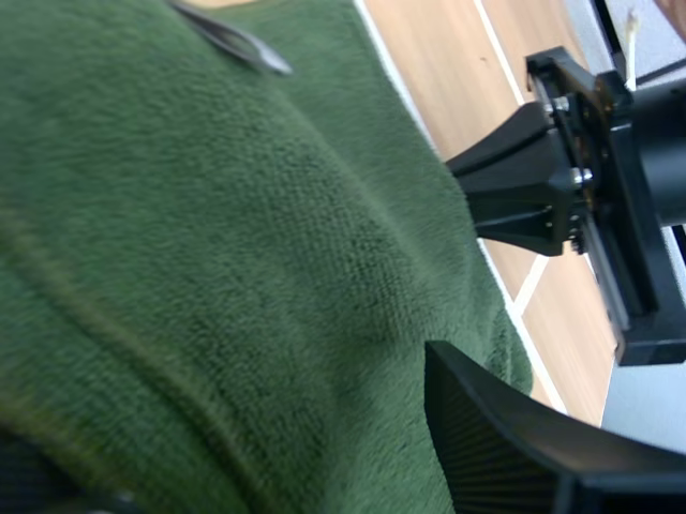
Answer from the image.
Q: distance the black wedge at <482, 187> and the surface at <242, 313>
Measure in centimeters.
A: 11.5 cm
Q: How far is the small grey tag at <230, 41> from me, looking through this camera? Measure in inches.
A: 4.3 in
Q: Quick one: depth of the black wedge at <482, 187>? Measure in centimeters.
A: 16.9 cm
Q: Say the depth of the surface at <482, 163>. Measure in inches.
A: 6.8 in
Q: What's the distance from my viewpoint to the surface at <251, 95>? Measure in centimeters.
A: 10.7 cm
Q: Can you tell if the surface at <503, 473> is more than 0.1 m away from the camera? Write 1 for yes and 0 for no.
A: 0
